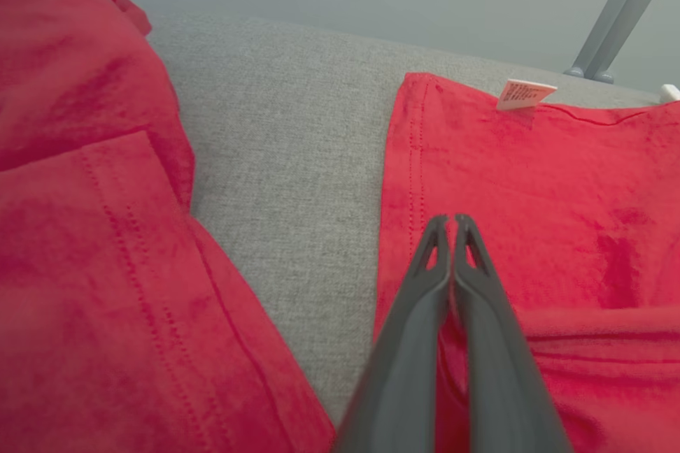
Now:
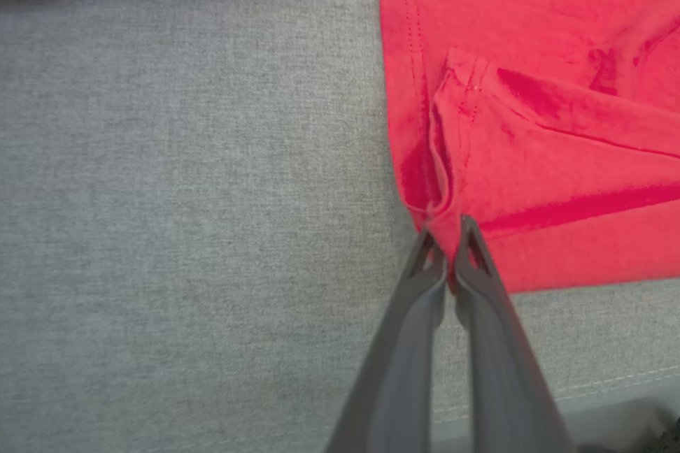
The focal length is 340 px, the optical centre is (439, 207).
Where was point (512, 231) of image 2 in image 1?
out of view
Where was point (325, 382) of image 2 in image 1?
out of view
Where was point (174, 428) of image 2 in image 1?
out of view
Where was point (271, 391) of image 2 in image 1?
out of view
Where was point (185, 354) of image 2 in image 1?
out of view
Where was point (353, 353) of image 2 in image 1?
out of view
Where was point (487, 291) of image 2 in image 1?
on the gripper
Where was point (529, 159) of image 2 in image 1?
out of view
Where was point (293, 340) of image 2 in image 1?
out of view
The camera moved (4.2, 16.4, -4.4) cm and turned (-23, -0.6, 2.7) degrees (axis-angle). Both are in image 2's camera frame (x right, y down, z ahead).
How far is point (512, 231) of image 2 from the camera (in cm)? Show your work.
Match in image 1: out of view, so can't triangulate
Depth ≈ 14.4 cm
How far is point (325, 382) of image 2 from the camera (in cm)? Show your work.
Match in image 1: out of view, so can't triangulate
Depth ≈ 13.2 cm
